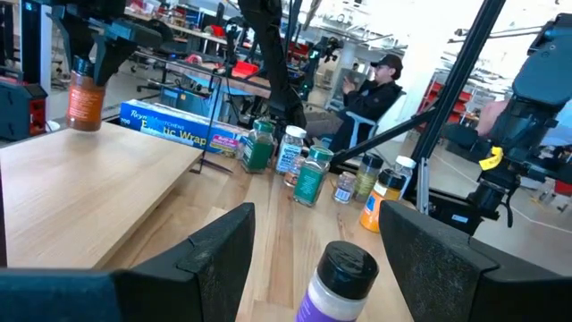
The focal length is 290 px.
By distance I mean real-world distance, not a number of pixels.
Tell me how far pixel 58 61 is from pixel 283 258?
159.96 inches

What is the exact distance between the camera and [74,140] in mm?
414

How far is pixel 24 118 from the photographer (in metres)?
1.898

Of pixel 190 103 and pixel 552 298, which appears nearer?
pixel 552 298

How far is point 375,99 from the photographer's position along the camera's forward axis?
230.6 cm

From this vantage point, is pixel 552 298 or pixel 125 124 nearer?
pixel 552 298

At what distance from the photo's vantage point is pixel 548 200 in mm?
3985

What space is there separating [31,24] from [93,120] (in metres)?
2.158

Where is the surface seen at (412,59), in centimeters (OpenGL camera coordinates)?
(166.2, 138.9, -383.5)

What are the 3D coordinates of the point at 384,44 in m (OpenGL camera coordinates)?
(1.377, 1.695, -4.088)

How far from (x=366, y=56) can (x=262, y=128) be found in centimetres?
404.2

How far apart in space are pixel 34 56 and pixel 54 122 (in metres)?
0.535

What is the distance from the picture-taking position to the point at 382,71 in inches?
95.78

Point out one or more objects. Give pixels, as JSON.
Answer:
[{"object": "purple label", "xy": [322, 310]}]

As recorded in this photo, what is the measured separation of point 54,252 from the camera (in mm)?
232

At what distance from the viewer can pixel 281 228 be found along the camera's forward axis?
0.450m

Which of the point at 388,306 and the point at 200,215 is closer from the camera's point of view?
the point at 388,306

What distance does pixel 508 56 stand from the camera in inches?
153.58
